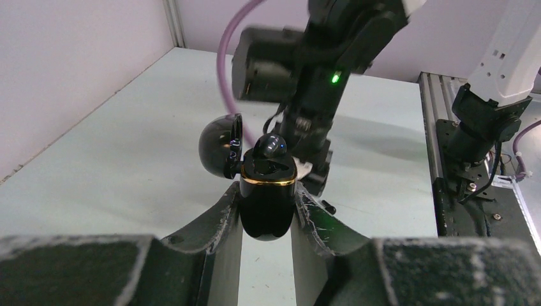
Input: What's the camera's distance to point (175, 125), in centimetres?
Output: 57.7 cm
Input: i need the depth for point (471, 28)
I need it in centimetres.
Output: 63.3 cm
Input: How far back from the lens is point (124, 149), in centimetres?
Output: 52.5 cm
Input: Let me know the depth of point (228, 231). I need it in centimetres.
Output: 8.5 cm
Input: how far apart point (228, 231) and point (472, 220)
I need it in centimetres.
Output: 46.6 cm
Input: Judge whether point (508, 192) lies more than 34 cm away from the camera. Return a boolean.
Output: True
